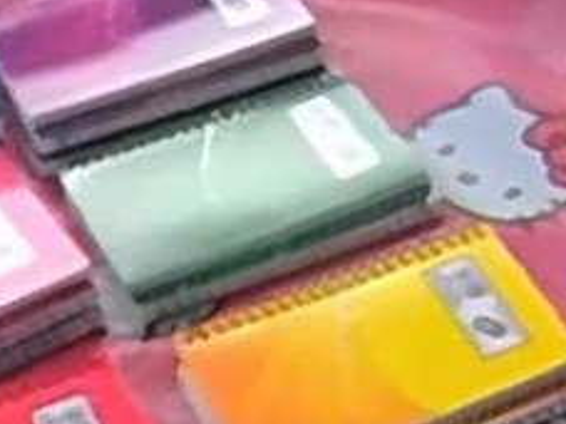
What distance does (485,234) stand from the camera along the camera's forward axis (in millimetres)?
712

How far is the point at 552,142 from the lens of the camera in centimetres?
76.2

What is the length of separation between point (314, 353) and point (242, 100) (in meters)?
0.123

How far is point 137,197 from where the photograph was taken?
2.456ft

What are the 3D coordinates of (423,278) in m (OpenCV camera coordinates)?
(0.054, 0.026, 0.711)

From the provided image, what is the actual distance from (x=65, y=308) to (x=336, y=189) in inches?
4.92

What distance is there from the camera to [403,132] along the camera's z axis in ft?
2.560

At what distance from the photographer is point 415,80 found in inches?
31.47

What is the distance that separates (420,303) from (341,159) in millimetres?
77

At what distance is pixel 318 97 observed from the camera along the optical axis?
2.548 ft

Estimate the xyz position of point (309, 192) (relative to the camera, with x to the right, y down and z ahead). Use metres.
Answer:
(0.011, -0.008, 0.750)

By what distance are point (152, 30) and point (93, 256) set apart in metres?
0.139

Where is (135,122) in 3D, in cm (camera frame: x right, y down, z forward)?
(-6.1, -3.7, 77.5)

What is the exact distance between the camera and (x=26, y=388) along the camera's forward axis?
0.658 m

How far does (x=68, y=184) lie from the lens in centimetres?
75.3

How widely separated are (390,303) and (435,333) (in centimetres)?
2.1

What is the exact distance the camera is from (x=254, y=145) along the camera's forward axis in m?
0.762
